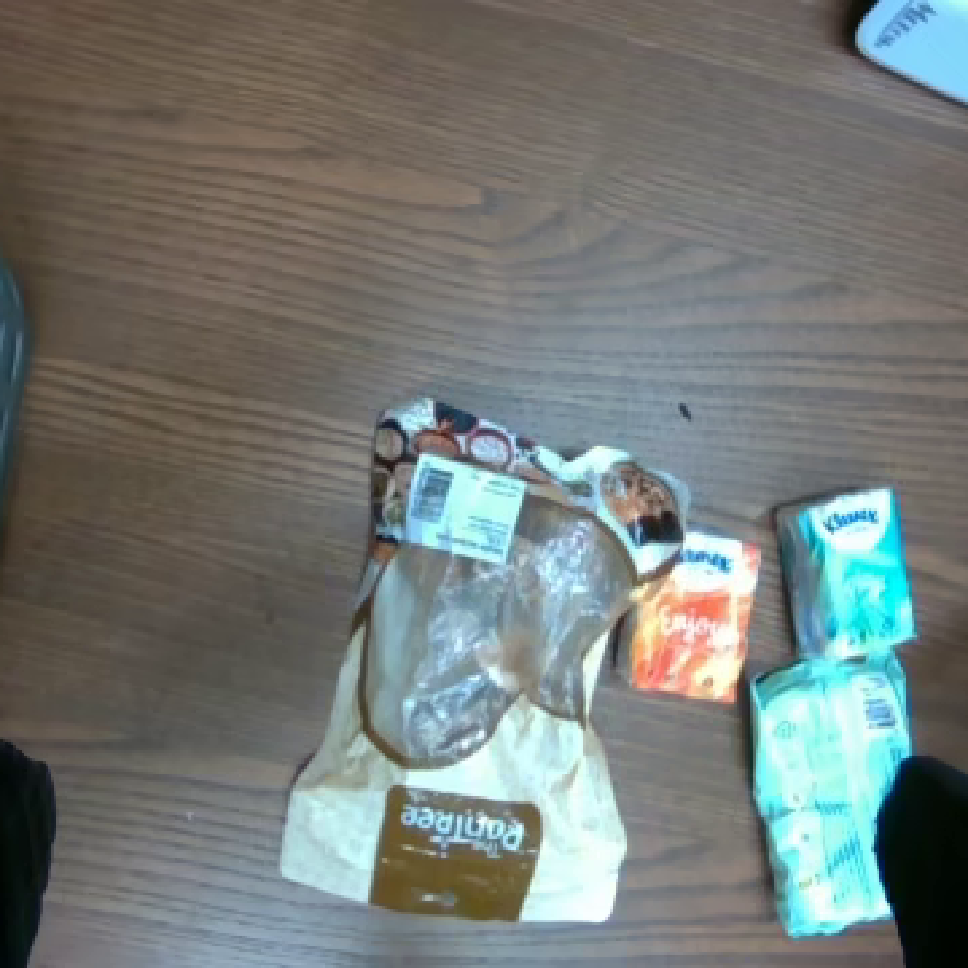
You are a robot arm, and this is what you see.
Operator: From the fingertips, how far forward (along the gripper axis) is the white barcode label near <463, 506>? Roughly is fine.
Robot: 26cm
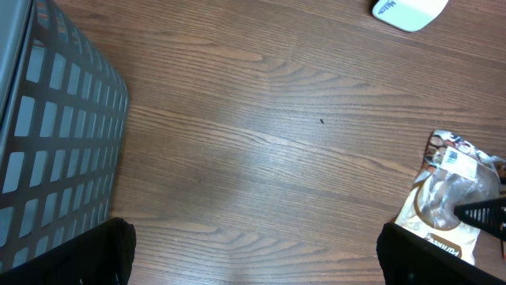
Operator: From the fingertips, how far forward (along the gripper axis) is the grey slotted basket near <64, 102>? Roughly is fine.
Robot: 13cm
